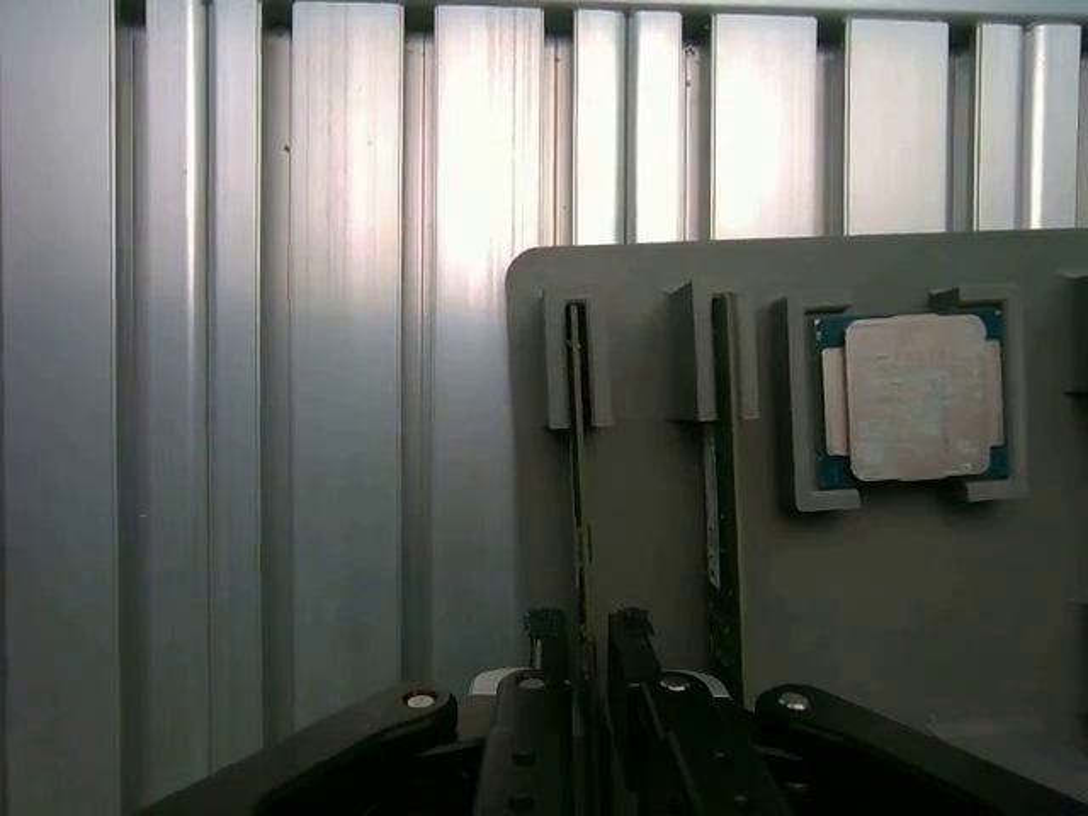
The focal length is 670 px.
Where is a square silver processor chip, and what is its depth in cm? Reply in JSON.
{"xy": [923, 373], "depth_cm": 17.5}
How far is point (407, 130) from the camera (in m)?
0.194
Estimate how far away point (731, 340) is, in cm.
16.2
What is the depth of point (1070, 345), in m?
0.190
